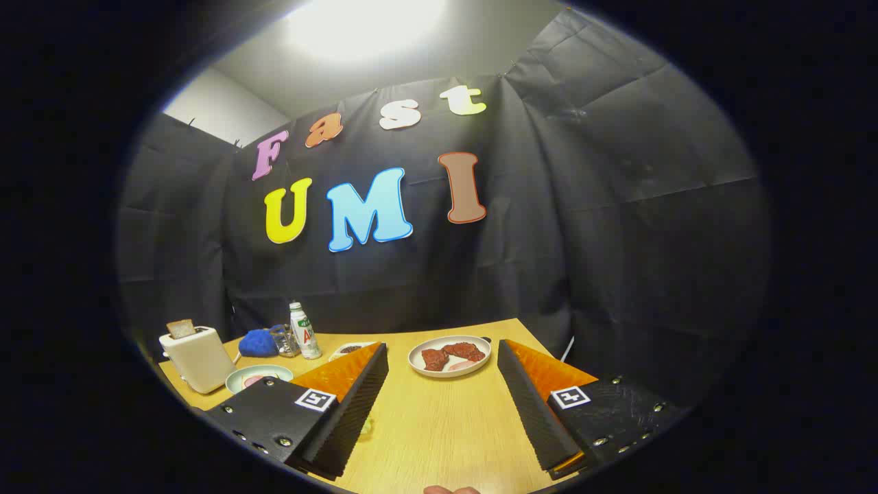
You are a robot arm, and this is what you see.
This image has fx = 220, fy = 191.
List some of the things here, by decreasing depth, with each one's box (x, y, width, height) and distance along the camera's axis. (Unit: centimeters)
yellow letter: [264, 178, 48, 66]; 83.4 cm
yellow letter: [440, 85, 46, 30]; 80.8 cm
blue letter: [327, 167, 86, 85]; 79.9 cm
brown letter: [438, 152, 48, 72]; 79.4 cm
white bottle: [289, 301, 33, 59]; 52.8 cm
clear glass jar: [269, 324, 30, 33]; 52.7 cm
red meat slice: [442, 342, 43, 20]; 51.2 cm
white plate: [408, 336, 83, 42]; 50.1 cm
red meat slice: [422, 349, 27, 22]; 48.6 cm

